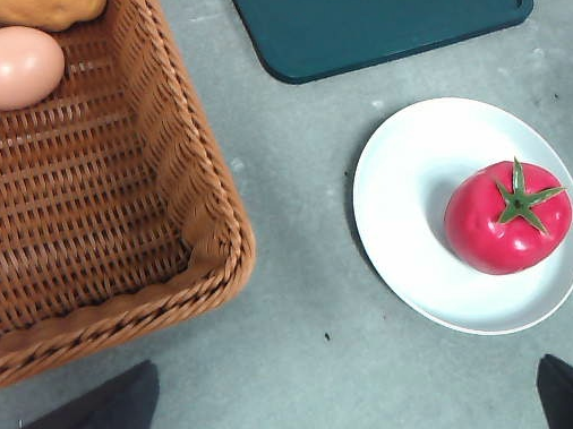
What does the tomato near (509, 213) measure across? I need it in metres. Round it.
0.08 m
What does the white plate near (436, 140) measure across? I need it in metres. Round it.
0.19 m
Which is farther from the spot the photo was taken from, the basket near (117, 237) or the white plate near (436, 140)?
The white plate sits farther back.
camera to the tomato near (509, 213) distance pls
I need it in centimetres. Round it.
Somewhere near 33 cm.
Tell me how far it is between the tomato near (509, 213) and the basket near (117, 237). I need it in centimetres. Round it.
Straight line: 25 cm.
